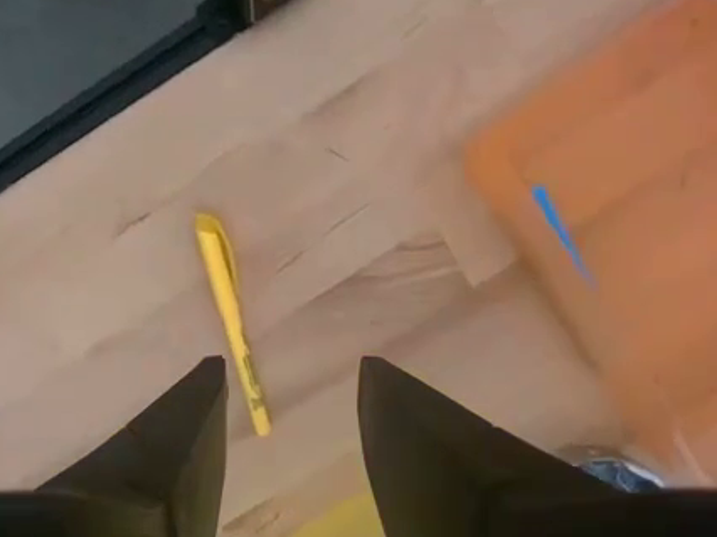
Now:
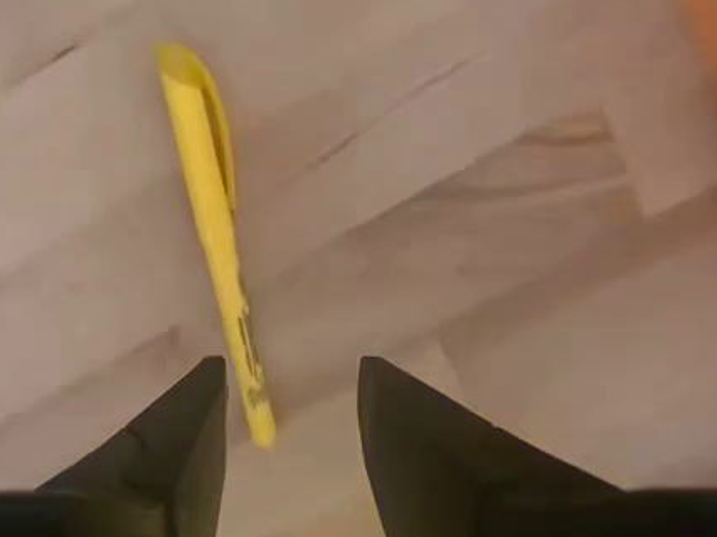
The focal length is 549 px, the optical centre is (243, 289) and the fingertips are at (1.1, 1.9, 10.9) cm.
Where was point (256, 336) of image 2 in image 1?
[254, 367]
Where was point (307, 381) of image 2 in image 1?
[287, 392]
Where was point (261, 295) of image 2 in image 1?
[256, 343]
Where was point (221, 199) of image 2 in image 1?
[230, 289]
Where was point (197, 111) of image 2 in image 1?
[215, 245]
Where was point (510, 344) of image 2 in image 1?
[408, 363]
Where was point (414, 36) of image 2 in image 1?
[330, 198]
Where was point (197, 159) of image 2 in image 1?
[216, 268]
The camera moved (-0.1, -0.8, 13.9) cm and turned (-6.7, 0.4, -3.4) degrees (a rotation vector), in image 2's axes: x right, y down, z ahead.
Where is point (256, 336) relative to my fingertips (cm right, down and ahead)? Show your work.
Match in image 1: (254, 367)
Lens distortion: small
Corrected for the turn = (254, 367) rotated by (6.7, -0.4, 3.4) degrees = (247, 303)
Parallax in y = 303 - 336 = -33 px
Pixels from centre = 303 - 289 = 14 px
Depth = (focal length * move down - pixels from centre * move ahead) / parallax = (549 * (-0.8) - 14 * 13.9) / (-33) = (-439.2 - 194.6) / (-33) = -633.8 / (-33) = 19.2 cm
Right of the camera = (x - centre x) * depth / focal length = (256 - 243) * 19.2 / 549 = 0.5 cm
Down from the camera = (y - centre y) * depth / focal length = (336 - 289) * 19.2 / 549 = 1.6 cm
From the fingertips = (right, down, depth) - fingertips = (0.5, 1.6, 19.2) - (1.1, 1.9, 10.9) = (-0.6, -0.3, 8.3) cm
Is that point where the fingertips would close? no
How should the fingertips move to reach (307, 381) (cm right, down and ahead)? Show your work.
Match in image 1: (287, 392)
Lens distortion: small
Corrected for the turn = (287, 392) rotated by (6.7, -0.4, 3.4) degrees = (278, 329)
Parallax in y = 329 - 381 = -52 px
Pixels from centre = 329 - 289 = 40 px
Depth = (focal length * move down - pixels from centre * move ahead) / parallax = (549 * (-0.8) - 40 * 13.9) / (-52) = (-439.2 - 556) / (-52) = -995.2 / (-52) = 19.1 cm
Right of the camera = (x - centre x) * depth / focal length = (307 - 243) * 19.1 / 549 = 2.2 cm
Down from the camera = (y - centre y) * depth / focal length = (381 - 289) * 19.1 / 549 = 3.2 cm
From the fingertips = (right, down, depth) - fingertips = (2.2, 3.2, 19.1) - (1.1, 1.9, 10.9) = (1.1, 1.3, 8.2) cm
Is that point where the fingertips would close? no
